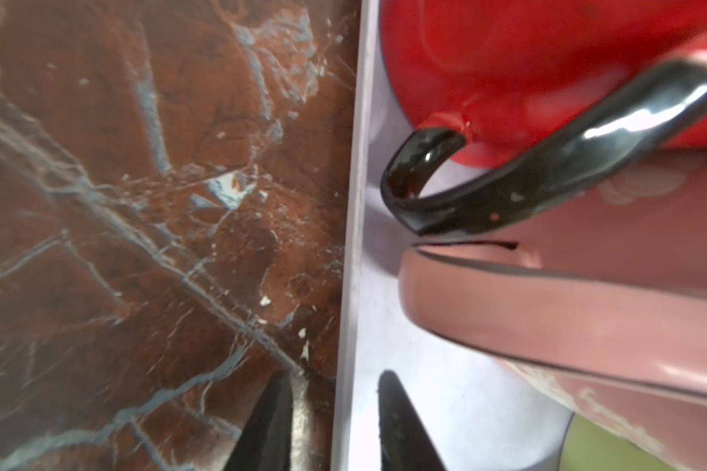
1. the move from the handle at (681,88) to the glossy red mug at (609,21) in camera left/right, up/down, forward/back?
left: 6 millimeters, up: 13 millimeters and forward: 7 millimeters
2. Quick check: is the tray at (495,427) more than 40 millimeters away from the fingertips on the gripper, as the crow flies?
yep
